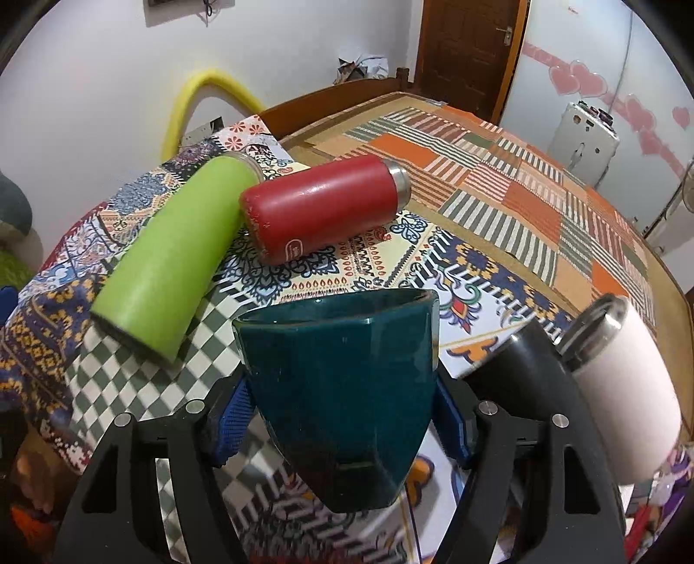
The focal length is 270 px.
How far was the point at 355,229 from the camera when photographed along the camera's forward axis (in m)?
0.192

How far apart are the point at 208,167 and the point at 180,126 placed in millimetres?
1060

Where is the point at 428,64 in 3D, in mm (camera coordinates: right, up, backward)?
(833, 2086, -1757)

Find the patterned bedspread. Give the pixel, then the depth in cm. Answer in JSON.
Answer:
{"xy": [433, 242], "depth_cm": 22.1}

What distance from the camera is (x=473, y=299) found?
0.189m

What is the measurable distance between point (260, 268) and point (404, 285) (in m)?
0.110

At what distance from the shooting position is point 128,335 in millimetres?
109

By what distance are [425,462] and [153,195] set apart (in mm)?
517

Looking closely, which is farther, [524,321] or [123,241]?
[123,241]

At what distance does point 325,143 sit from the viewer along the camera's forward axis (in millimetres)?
666

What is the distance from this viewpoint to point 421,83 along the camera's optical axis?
1.947 metres

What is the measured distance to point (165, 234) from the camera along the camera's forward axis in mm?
141

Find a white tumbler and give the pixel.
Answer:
[625, 390]

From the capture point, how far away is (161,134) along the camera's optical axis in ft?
2.621

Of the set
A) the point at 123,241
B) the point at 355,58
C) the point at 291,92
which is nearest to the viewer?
the point at 123,241

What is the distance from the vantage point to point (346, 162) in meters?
0.185

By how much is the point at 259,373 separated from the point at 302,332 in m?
0.024

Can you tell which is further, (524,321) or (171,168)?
(171,168)

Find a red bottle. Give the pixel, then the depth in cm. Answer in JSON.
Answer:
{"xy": [321, 208], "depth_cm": 17.2}

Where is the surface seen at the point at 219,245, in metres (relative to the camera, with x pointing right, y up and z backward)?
(-0.084, 0.030, -0.174)
